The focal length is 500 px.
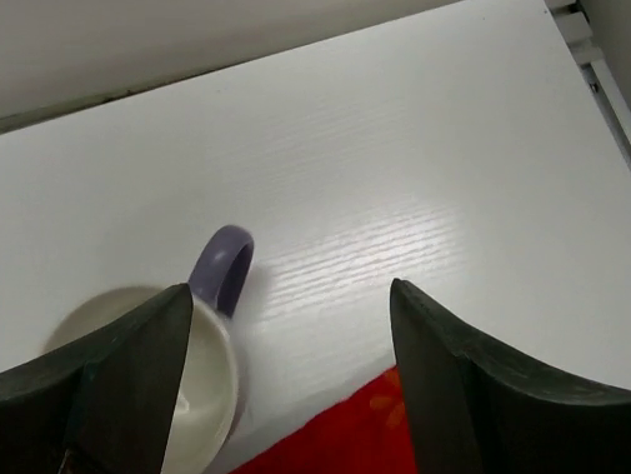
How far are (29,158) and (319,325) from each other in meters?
0.219

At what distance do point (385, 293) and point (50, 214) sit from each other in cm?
21.6

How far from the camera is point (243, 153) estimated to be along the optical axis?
32.1 cm

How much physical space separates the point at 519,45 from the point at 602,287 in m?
0.173

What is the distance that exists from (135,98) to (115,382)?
0.930ft

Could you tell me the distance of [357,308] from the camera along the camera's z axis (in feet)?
0.974

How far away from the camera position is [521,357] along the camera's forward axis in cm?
9.0

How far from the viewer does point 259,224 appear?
30.9 cm

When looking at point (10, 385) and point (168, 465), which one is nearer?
point (10, 385)

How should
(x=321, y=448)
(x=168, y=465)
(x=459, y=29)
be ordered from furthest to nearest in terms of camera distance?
(x=459, y=29) > (x=321, y=448) > (x=168, y=465)

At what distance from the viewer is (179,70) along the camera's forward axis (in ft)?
1.115

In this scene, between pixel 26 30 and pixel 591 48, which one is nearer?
pixel 26 30

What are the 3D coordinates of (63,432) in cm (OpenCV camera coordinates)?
(-3.7, 2.9, 7.2)

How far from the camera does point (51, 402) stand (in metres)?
0.069

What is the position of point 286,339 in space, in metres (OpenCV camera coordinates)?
(-0.017, 0.060, 0.292)

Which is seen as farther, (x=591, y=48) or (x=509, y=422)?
(x=591, y=48)

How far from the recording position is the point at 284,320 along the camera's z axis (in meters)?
0.295

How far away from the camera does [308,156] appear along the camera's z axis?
12.63 inches

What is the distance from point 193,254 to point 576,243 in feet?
0.782

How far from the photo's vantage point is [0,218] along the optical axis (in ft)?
1.012

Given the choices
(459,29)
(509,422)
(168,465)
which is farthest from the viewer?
(459,29)

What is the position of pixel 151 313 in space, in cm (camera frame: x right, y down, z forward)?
(-3.8, 1.8, 11.4)

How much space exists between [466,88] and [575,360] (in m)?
0.186
